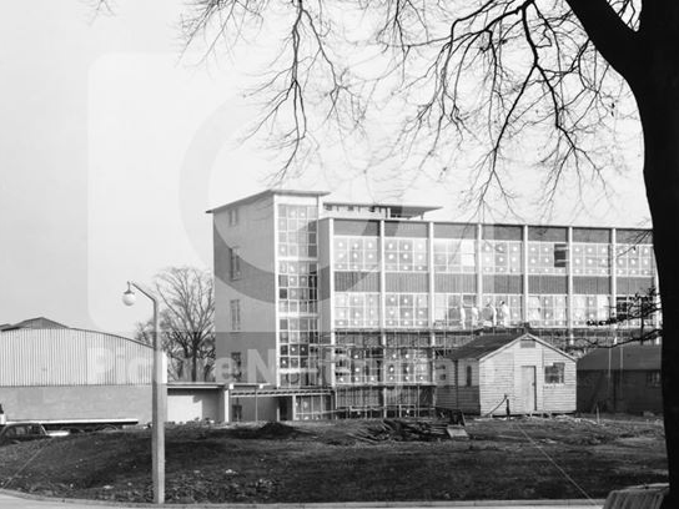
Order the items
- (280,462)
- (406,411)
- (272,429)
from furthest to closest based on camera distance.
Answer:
(406,411) > (272,429) > (280,462)

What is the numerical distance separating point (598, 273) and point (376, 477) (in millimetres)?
54742

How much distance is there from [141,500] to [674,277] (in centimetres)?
1559

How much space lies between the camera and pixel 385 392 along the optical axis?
71293mm

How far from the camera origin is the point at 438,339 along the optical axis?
76.1 meters

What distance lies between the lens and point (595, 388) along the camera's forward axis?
66.0m

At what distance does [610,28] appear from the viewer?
12188mm

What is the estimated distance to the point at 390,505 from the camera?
2268cm

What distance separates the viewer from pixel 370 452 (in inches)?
1208

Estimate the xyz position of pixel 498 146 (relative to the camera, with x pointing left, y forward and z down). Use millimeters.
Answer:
(-2121, 15388, -1443)

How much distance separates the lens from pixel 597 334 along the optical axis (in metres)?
77.4

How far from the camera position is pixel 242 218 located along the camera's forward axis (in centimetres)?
7621

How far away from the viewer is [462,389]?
5858cm

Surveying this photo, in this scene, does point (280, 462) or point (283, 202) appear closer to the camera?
point (280, 462)

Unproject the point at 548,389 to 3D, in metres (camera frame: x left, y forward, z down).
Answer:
(-10.55, 59.05, 6.82)

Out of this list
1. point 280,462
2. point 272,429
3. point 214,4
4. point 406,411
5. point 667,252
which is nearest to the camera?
point 667,252

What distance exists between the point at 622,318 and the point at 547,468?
437 inches

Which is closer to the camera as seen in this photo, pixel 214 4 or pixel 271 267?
pixel 214 4

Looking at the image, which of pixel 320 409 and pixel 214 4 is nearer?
pixel 214 4

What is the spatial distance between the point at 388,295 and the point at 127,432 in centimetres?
3807

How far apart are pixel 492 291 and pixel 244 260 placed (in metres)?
16.8

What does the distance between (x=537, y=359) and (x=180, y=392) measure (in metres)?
18.1

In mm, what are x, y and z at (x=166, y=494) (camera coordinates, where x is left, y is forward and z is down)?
(3780, 25236, 5240)
